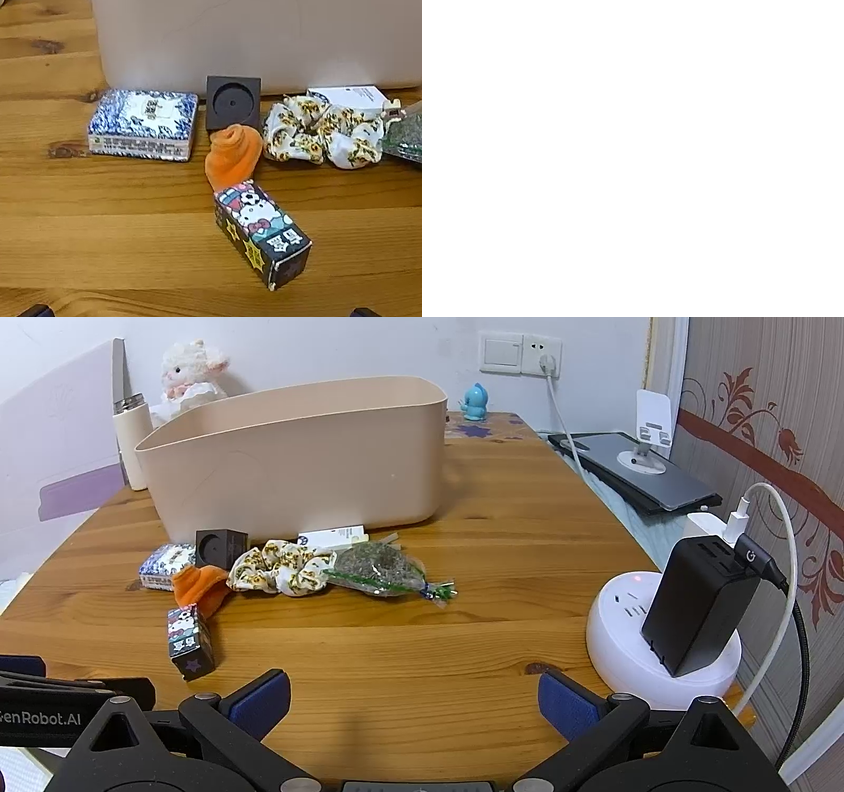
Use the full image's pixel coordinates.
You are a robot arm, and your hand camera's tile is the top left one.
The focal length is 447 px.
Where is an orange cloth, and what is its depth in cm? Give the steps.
Position in the image: (233, 154)
Edges: (221, 128), (244, 181)
Size in pixels = sqrt((244 - 221)^2 + (181 - 128)^2) = 58 px
True size: about 2.9 cm
Depth = focal length * true size / size in pixels = 447 * 2.9 / 58 = 22.3 cm
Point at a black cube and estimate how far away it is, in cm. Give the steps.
Position in the image: (233, 103)
Edges: (206, 104), (260, 104)
Size in pixels = 260 - 206 = 54 px
True size: about 3.2 cm
Depth = focal length * true size / size in pixels = 447 * 3.2 / 54 = 26.5 cm
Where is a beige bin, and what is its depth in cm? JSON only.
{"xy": [263, 4], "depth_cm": 24.9}
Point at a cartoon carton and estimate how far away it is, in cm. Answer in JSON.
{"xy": [263, 238], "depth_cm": 19.9}
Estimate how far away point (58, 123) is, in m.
0.293
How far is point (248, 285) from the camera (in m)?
0.209
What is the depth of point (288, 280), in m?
0.209
